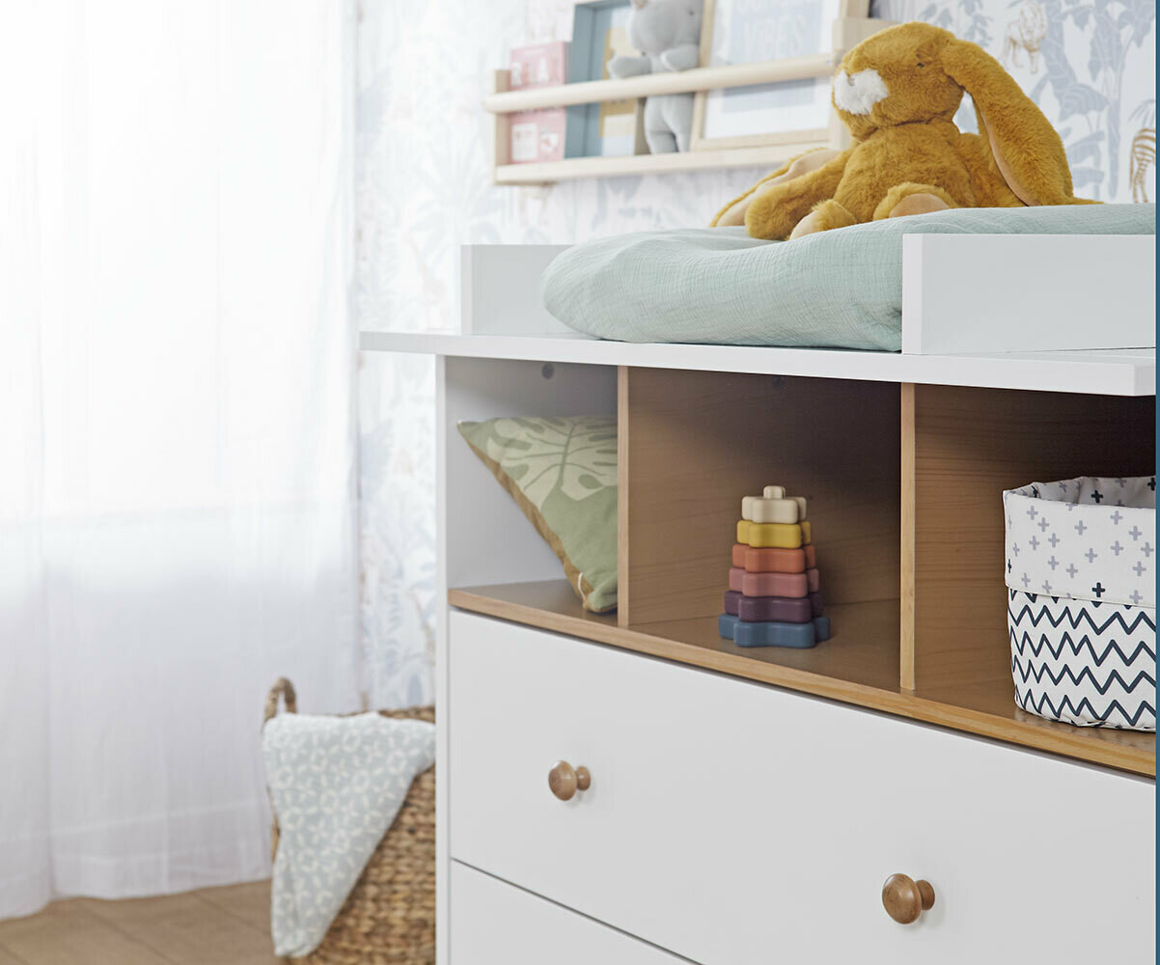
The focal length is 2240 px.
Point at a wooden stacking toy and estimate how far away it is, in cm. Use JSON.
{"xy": [774, 576], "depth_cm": 189.6}
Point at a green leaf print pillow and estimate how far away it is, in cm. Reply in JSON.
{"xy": [562, 489], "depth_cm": 210.6}
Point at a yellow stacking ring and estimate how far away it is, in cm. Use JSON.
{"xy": [774, 535], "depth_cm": 191.6}
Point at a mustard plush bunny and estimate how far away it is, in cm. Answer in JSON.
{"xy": [912, 144], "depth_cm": 187.4}
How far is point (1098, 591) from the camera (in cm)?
159.5
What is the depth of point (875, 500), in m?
2.066
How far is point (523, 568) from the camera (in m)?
2.229
